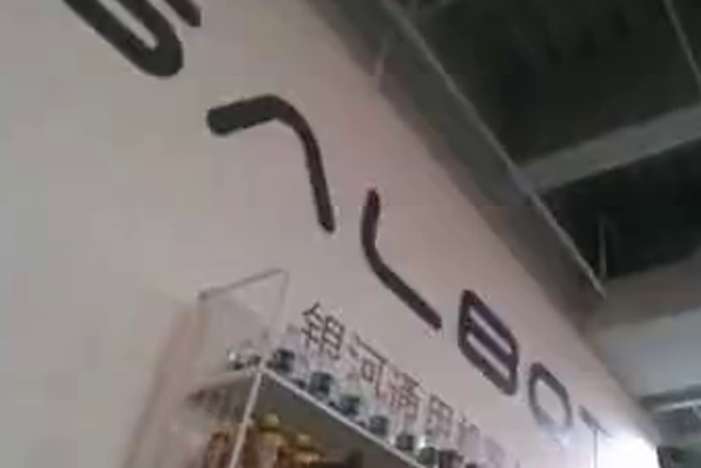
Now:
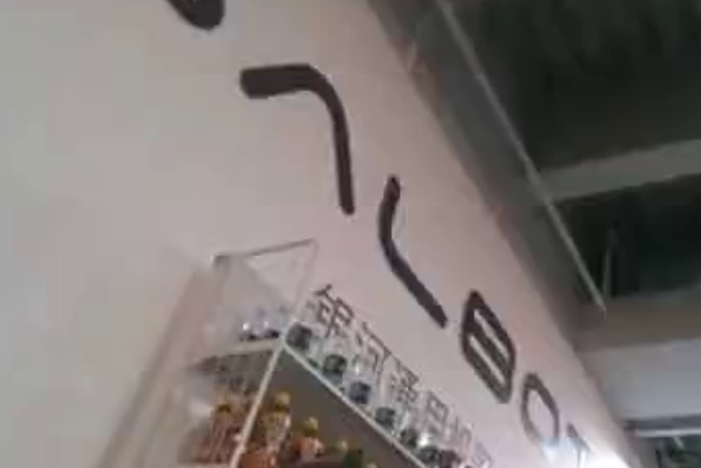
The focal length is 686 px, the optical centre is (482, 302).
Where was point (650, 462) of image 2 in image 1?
[671, 436]
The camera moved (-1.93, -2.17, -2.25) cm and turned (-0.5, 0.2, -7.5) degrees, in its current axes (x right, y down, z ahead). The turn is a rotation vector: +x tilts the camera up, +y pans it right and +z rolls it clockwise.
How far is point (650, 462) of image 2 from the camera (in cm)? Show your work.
Same point in image 1: (671, 436)
Lens distortion: small
Corrected for the turn = (671, 436) rotated by (0.5, -0.2, 7.5) degrees = (649, 453)
Parallax in y = 453 - 462 = -9 px, too small to triangulate
Depth ≈ 498.5 cm
